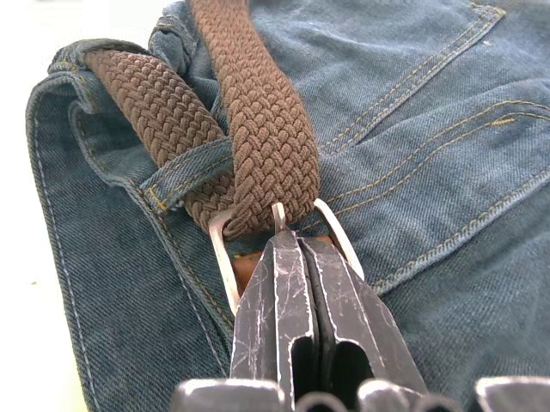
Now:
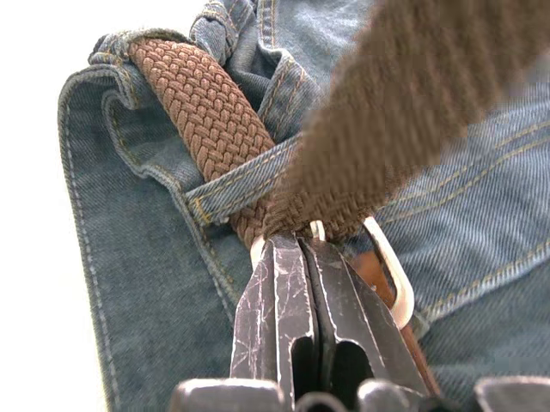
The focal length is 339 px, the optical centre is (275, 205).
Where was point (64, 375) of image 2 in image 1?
[43, 368]
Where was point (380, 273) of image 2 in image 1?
hidden
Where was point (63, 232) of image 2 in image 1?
[36, 238]
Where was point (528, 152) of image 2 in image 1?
[459, 142]
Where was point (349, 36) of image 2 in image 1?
[303, 38]
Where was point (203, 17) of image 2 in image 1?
[158, 30]
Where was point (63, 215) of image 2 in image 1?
[35, 222]
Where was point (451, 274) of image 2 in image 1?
[389, 255]
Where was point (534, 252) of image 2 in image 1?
[459, 232]
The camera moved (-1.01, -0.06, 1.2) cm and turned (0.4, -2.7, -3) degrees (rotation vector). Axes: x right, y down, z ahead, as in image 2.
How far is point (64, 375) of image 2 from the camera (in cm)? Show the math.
Same point in image 1: (43, 368)
Lens distortion: small
With the camera's turn undone = (43, 368) rotated by (-0.4, 2.7, 3) degrees = (57, 354)
Parallax in y = 354 − 375 = -21 px
Pixels from centre = 354 − 205 = 149 px
Depth = (focal length × move down − pixels from centre × move ahead) / parallax = (339 × (-0.06) − 149 × 1.2) / (-21) = (-20.34 − 178.8) / (-21) = -199.14 / (-21) = 9.5 cm
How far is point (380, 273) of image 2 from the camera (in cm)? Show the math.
Same point in image 1: hidden, so can't triangulate
Estimated depth ≈ 9.5 cm
